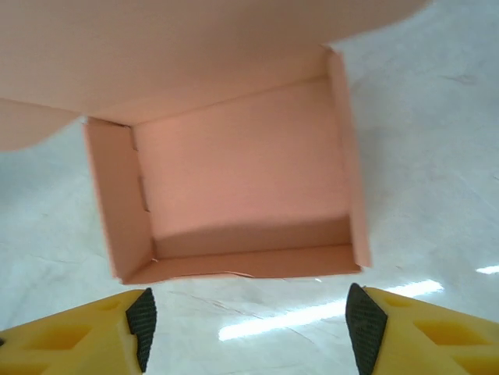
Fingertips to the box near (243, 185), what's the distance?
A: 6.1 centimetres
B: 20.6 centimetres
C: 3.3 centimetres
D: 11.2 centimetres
D: 11.2 centimetres
